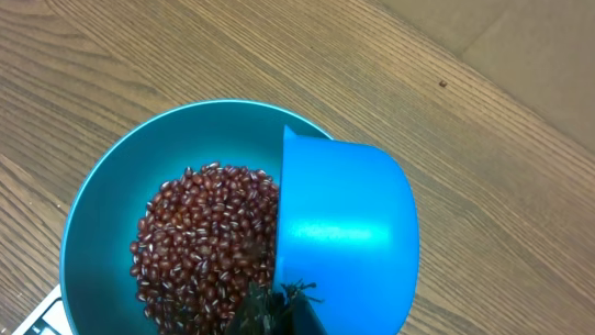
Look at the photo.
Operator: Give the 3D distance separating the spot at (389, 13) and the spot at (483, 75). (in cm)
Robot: About 12.9 centimetres.
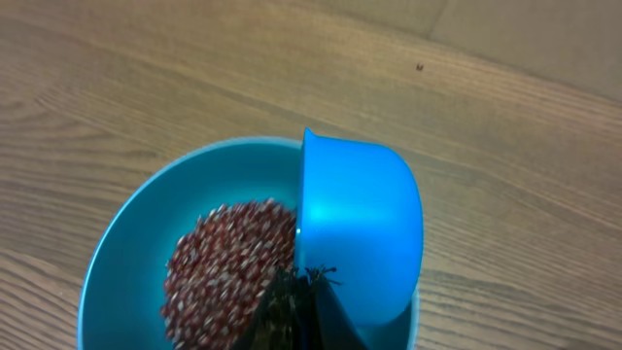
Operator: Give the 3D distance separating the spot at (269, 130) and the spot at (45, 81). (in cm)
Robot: About 23.3 centimetres.
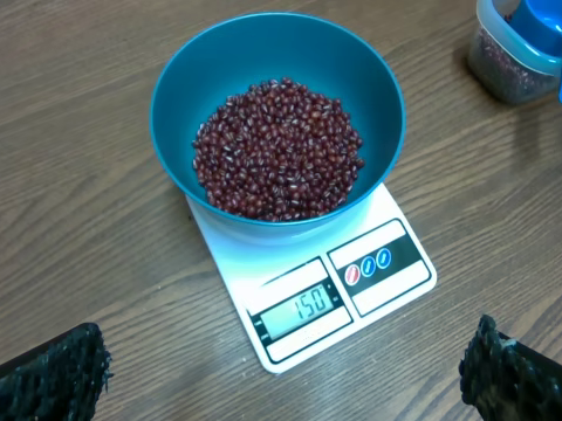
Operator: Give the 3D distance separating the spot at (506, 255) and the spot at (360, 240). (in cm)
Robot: About 13.3 centimetres.
